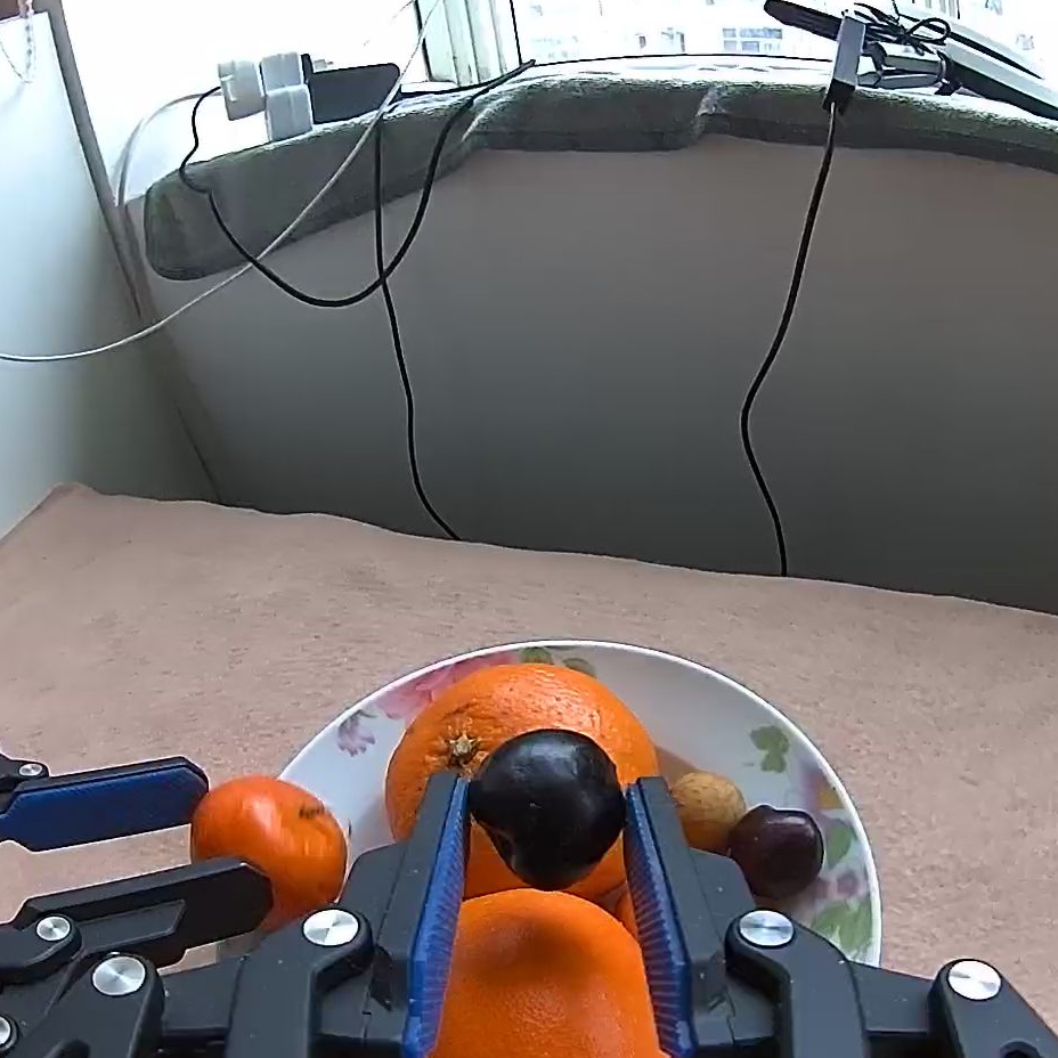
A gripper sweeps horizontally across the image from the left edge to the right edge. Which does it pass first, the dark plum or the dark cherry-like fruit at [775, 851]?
the dark plum
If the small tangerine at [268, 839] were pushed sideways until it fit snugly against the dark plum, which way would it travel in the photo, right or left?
right
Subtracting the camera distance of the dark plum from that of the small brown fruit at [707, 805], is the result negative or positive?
positive
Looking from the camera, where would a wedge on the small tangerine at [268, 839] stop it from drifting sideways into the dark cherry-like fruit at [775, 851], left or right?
right
